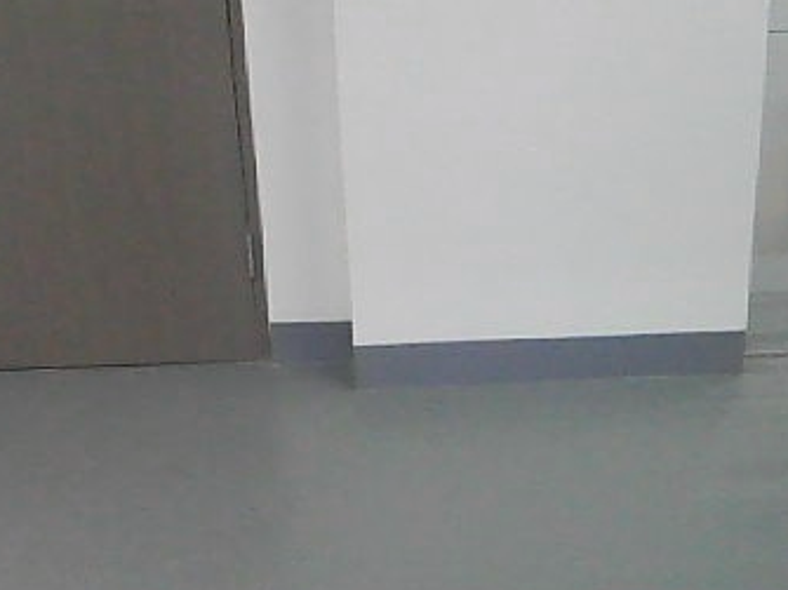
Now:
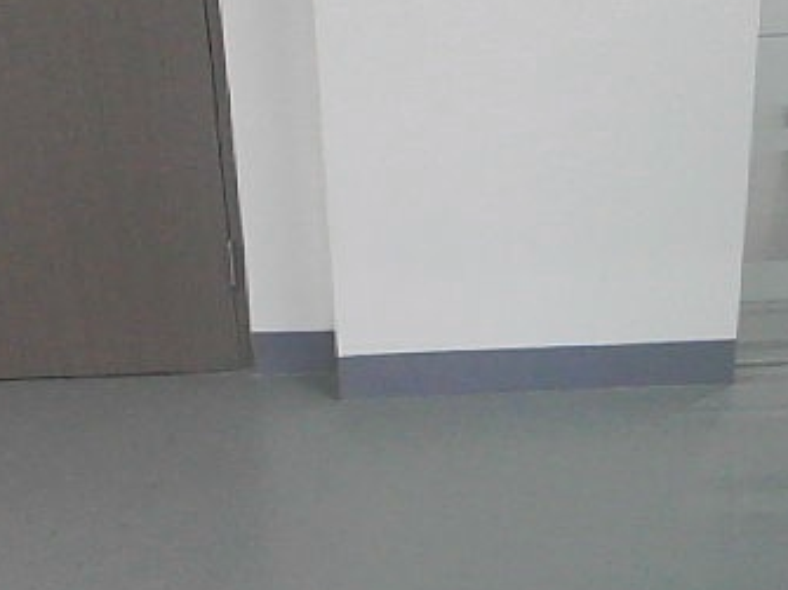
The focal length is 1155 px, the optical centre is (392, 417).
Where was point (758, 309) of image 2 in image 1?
[769, 301]
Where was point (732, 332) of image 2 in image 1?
[743, 324]
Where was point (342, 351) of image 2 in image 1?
[358, 341]
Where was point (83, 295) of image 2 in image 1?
[106, 286]
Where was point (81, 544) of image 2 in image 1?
[104, 525]
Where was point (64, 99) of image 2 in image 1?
[89, 95]
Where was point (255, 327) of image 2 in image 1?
[273, 318]
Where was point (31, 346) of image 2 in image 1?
[55, 336]
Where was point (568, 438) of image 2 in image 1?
[579, 426]
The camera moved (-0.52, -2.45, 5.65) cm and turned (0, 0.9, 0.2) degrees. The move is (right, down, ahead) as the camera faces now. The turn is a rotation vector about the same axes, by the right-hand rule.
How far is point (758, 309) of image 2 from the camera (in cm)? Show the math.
Same point in image 1: (769, 301)
Lens distortion: small
With the camera's turn undone = (769, 301) rotated by (0, -0.9, -0.2) degrees = (749, 300)
Disparity in x = 749 - 758 = -9 px, too small to triangulate
Depth by eye ~ 274.2 cm
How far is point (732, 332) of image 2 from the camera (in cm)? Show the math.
Same point in image 1: (743, 324)
Lens distortion: small
With the camera's turn undone = (743, 324) rotated by (0, -0.9, -0.2) degrees = (723, 323)
Disparity in x = 723 - 732 = -9 px, too small to triangulate
Depth by eye ~ 268.4 cm
